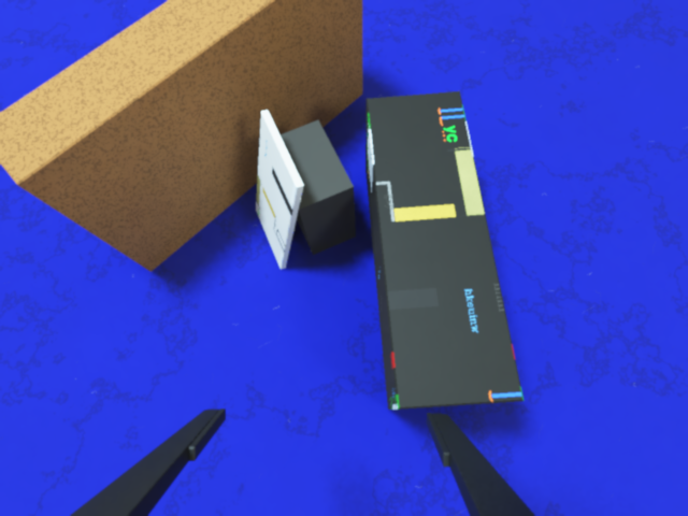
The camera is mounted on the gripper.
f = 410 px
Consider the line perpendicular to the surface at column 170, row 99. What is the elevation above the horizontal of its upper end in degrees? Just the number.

0

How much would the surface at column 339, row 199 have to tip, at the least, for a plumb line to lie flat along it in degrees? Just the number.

1

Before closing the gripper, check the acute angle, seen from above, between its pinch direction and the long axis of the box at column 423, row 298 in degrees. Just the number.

85

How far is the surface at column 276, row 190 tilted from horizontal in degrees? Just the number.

73

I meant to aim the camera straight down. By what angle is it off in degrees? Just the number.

21

